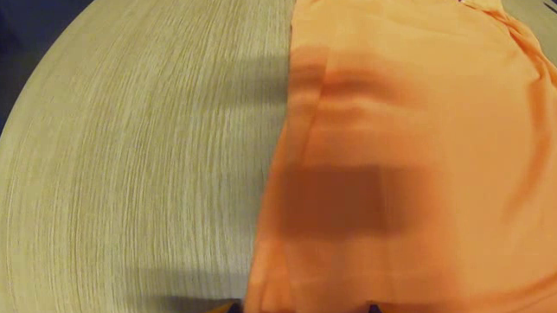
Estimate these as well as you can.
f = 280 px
In the real scene, the spot at pixel (520, 276) and the spot at pixel (323, 223) are separated by 6.0in, point to point.
The depth at the spot at pixel (381, 44) is 8.1in.
Checking the spot at pixel (520, 276) against the spot at pixel (417, 30), the one with less depth is the spot at pixel (520, 276).
Seen from the camera, the spot at pixel (323, 223) lies at a depth of 5.9in.
Comparing the spot at pixel (442, 293) and the spot at pixel (176, 162), the more distant object is the spot at pixel (176, 162).
The spot at pixel (520, 223) has a depth from the camera of 5.3in.
